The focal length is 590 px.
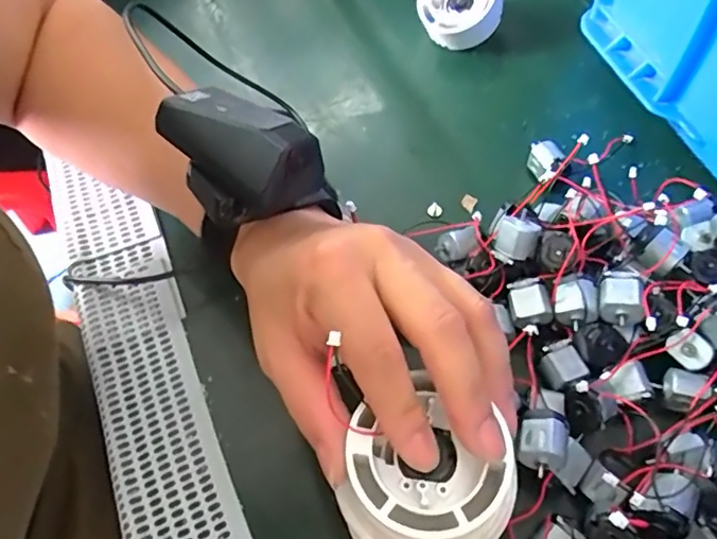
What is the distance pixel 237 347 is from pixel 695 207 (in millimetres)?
286

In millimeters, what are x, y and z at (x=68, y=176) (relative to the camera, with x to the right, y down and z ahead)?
(-176, -56, 359)

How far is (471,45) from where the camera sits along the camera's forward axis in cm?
41.3

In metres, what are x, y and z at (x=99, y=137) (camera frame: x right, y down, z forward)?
(-0.131, -0.067, 0.299)

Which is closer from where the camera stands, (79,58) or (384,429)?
(384,429)

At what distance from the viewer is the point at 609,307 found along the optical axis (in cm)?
27.1

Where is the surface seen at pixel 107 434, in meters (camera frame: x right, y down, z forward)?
(-0.121, 0.080, 0.285)

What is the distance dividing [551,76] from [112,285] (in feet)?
1.004

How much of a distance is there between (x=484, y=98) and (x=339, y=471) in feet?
0.937

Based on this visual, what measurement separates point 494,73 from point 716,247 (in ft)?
0.628

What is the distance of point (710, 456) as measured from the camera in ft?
0.757

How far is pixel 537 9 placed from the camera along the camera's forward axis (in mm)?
415

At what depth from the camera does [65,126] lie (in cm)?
30.4

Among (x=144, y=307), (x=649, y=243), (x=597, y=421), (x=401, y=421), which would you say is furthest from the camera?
(x=144, y=307)

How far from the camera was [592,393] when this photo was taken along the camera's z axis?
253mm

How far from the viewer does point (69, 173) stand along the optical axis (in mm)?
359

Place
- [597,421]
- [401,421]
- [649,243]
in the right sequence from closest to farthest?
[401,421]
[597,421]
[649,243]

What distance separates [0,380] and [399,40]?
34.4cm

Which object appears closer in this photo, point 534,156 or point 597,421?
point 597,421

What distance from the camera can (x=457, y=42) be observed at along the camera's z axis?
16.33 inches

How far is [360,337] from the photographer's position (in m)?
0.187

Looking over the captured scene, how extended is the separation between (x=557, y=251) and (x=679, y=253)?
6.1cm

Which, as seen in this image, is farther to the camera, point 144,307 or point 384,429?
point 144,307
